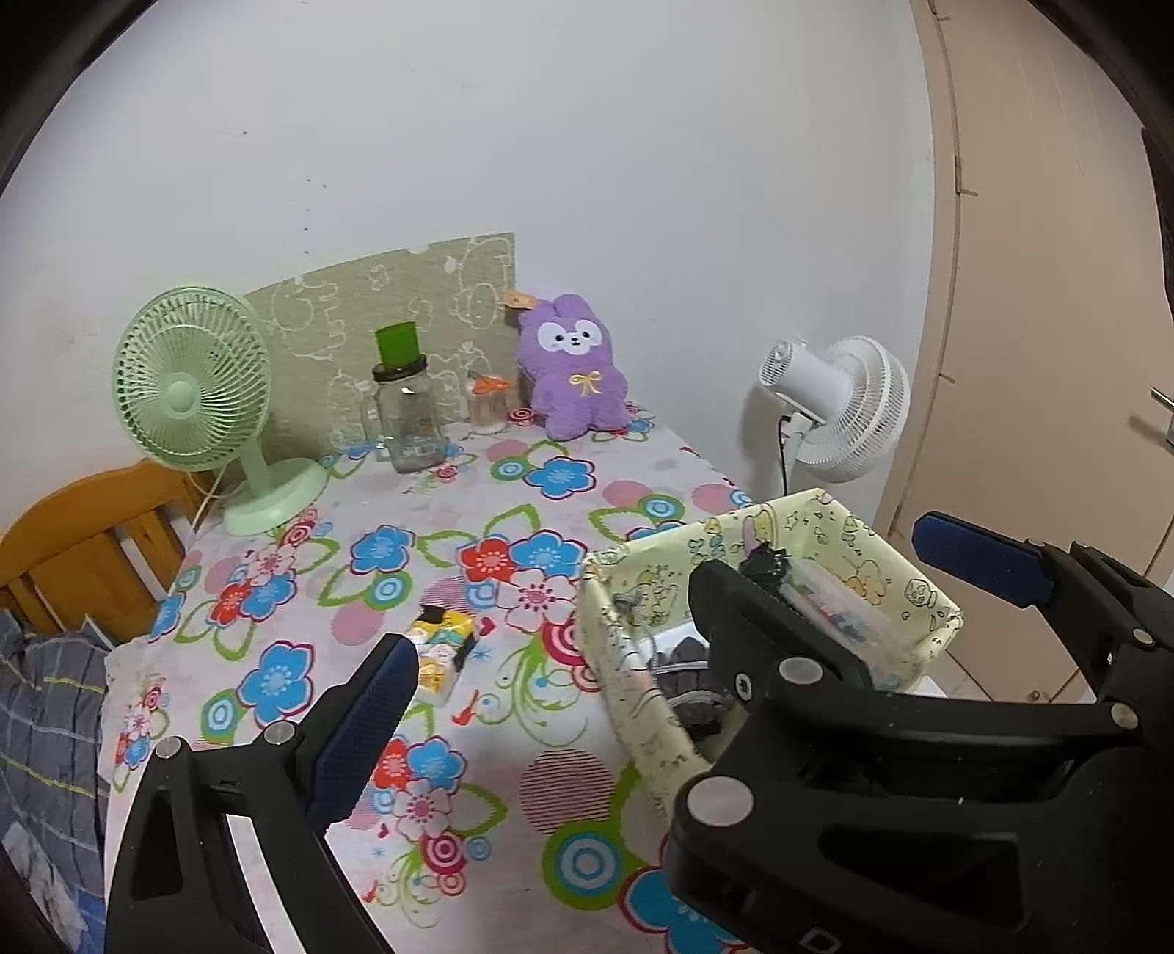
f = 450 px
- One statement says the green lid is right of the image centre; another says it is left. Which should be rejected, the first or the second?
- the first
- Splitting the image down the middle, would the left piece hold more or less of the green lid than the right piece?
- more
